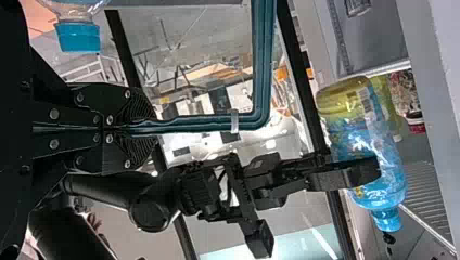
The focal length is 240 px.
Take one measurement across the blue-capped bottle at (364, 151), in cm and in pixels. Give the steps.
Actual size: about 20.8 cm
Opposite edges: (339, 82), (393, 230)
Apparent size = sqrt((393 - 339)^2 + (230 - 82)^2) = 158 px
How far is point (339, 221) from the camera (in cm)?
75.9
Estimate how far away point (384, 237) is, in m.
0.70
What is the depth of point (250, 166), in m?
0.36
